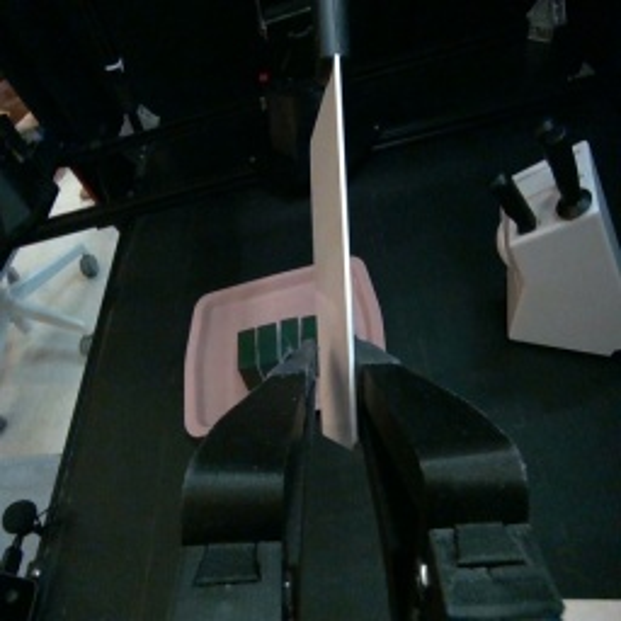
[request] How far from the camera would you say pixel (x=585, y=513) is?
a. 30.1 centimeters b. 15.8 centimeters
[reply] a
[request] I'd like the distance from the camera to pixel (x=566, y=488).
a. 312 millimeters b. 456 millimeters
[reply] a
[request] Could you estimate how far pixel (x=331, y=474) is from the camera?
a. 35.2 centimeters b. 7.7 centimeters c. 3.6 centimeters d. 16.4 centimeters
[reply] a
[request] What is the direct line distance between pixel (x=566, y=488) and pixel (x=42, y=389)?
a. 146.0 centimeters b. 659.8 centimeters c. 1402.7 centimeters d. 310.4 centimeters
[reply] a
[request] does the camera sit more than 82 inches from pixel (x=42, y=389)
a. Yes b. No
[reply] b
